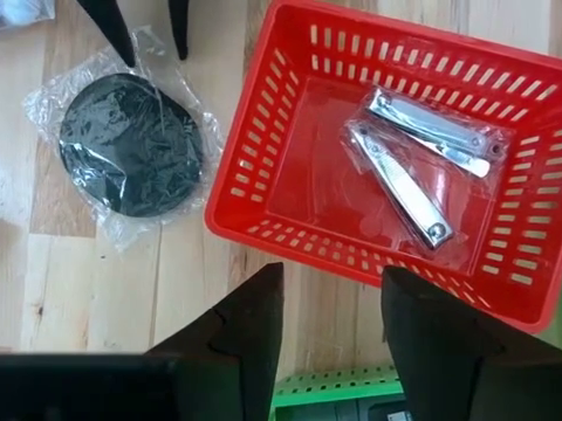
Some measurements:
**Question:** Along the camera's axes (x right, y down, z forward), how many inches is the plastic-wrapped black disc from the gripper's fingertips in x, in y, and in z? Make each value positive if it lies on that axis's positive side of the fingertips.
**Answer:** (-4.5, -2.5, 4.9)

